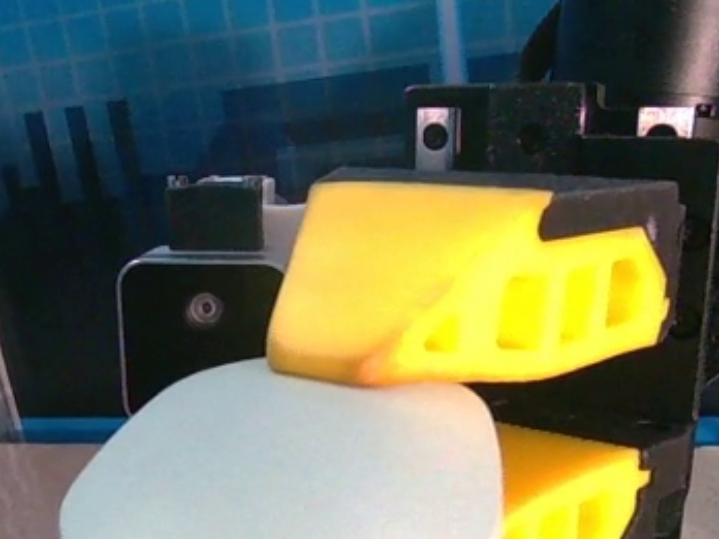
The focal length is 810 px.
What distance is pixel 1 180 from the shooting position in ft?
2.428

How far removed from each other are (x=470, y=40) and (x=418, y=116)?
0.473m

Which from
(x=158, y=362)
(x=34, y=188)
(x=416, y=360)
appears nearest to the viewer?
(x=416, y=360)

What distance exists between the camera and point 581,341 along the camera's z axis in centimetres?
11.3

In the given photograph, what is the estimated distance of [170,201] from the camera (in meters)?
0.190

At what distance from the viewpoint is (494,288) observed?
99 mm

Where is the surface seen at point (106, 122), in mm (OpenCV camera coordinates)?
(-224, -129, 701)

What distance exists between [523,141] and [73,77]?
24.59 inches

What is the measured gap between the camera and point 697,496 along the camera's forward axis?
54.0cm

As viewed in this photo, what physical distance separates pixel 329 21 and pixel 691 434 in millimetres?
544

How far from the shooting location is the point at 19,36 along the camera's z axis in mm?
693

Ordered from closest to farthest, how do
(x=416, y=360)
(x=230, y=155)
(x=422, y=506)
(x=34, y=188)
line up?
(x=422, y=506), (x=416, y=360), (x=230, y=155), (x=34, y=188)

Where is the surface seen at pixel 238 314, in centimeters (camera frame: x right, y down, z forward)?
(-2.8, 1.0, 18.2)

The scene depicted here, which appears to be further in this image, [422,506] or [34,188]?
[34,188]

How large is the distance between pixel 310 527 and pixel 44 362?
2.611ft

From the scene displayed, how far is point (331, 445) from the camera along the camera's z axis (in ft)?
0.254

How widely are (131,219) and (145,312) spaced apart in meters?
0.568

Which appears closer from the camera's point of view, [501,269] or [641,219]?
[501,269]

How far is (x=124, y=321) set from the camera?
0.600ft

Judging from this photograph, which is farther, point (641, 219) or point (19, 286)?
point (19, 286)

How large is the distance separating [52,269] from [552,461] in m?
0.711

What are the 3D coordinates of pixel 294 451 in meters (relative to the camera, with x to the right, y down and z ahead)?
(-0.006, 0.017, 0.076)

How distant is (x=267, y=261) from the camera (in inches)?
7.17
